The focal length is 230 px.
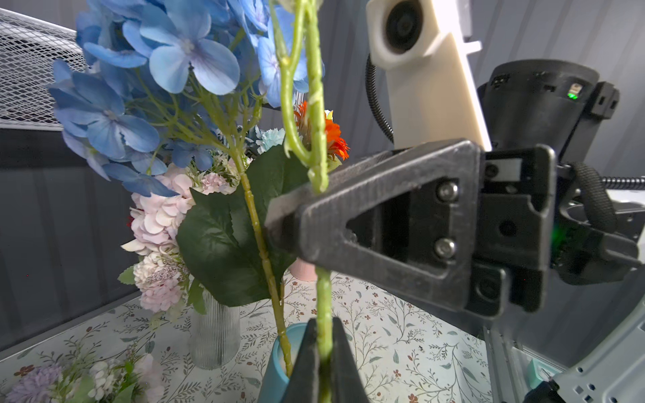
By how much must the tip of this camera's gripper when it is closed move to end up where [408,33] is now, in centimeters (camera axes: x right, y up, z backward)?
(3.7, 11.8, -0.2)

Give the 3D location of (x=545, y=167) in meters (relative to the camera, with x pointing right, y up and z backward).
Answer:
(0.084, 0.012, -0.085)

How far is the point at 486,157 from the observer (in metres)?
0.098

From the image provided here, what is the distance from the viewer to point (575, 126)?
5.59 inches

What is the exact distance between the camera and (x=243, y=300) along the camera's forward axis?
0.210 meters

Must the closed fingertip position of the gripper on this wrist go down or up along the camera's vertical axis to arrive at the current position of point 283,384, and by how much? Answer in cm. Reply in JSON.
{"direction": "down", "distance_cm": 9.6}

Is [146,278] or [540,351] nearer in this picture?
[146,278]

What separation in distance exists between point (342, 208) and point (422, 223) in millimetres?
41

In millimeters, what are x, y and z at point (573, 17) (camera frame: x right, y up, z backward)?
(497, 342, -446)

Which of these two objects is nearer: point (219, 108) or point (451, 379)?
point (219, 108)

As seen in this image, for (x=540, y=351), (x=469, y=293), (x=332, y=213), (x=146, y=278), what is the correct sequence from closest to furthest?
1. (x=332, y=213)
2. (x=469, y=293)
3. (x=146, y=278)
4. (x=540, y=351)

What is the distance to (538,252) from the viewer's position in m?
0.084

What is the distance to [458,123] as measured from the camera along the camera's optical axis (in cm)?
10.4

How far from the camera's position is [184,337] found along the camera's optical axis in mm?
436

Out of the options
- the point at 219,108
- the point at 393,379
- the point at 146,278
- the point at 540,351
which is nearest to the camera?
the point at 219,108

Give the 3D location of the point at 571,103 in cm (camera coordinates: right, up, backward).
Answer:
(14.5, 5.3, -13.1)

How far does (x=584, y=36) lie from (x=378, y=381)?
74.4 cm

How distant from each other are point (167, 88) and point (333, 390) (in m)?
0.144

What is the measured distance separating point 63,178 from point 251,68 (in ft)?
1.509

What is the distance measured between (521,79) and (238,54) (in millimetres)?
165

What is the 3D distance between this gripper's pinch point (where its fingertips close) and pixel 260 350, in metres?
0.427

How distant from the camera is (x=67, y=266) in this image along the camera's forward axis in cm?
41.4

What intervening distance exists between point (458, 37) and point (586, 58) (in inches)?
24.15

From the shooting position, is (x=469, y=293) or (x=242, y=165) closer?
(x=469, y=293)

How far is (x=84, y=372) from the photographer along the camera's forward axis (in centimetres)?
28.9

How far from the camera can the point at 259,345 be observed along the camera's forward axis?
1.473 feet

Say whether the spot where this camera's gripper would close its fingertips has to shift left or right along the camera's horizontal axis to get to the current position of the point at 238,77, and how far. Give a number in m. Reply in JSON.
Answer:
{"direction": "left", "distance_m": 0.047}
